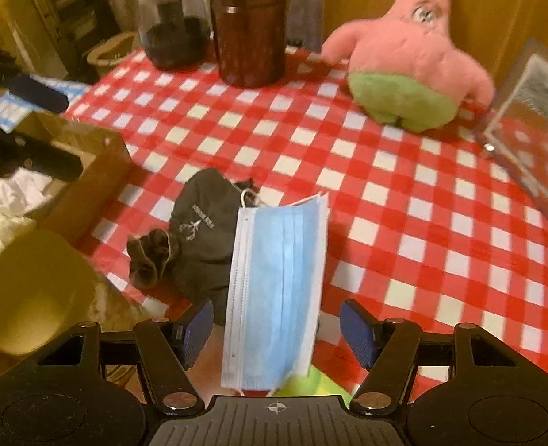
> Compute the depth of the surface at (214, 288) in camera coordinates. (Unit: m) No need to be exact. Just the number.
0.29
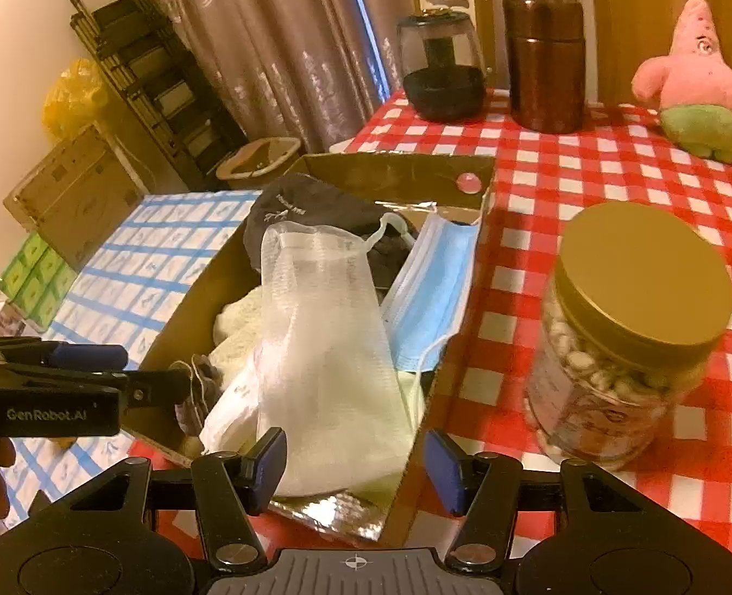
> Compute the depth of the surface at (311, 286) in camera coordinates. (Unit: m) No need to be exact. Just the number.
0.23
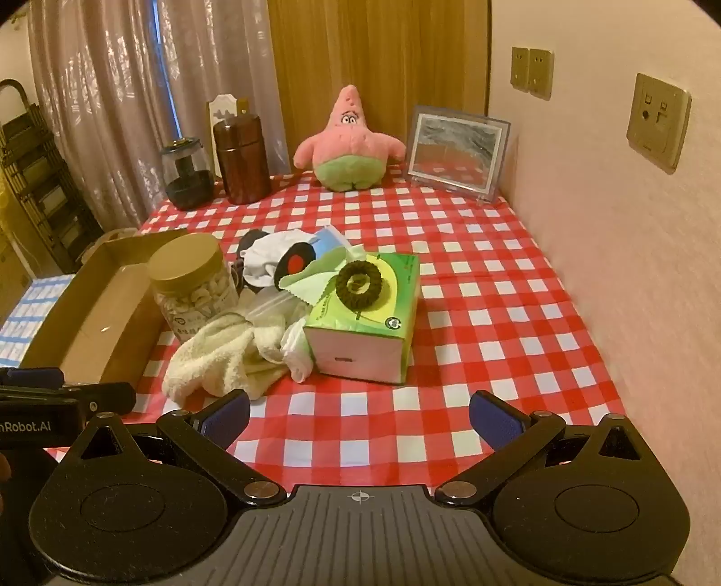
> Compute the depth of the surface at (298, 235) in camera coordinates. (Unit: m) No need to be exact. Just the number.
0.52
